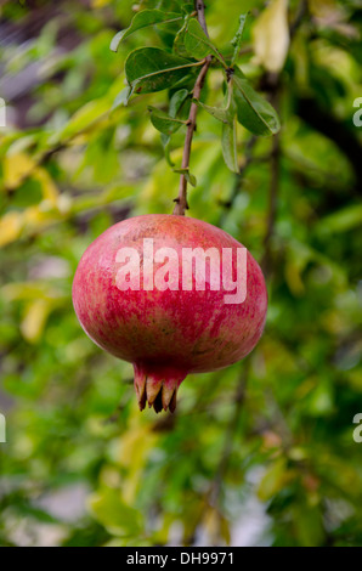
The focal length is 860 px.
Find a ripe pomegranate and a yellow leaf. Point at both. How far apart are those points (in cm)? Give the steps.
Ripe pomegranate: at (168, 301), depth ≈ 34.0 cm
Yellow leaf: at (275, 480), depth ≈ 65.8 cm
Gap in the image plane ≈ 16.2 cm
Depth gap = 65.8 - 34.0 = 31.8 cm
Distance = sqrt(gap in the image plane^2 + depth gap^2) = sqrt(16.2^2 + 31.8^2) = 35.7 cm
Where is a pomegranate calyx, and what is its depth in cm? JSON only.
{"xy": [157, 386], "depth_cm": 37.3}
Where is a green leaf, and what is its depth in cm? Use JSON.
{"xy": [154, 69], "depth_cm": 37.5}
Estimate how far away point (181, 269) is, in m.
0.341
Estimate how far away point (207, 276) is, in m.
0.344
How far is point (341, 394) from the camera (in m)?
0.787
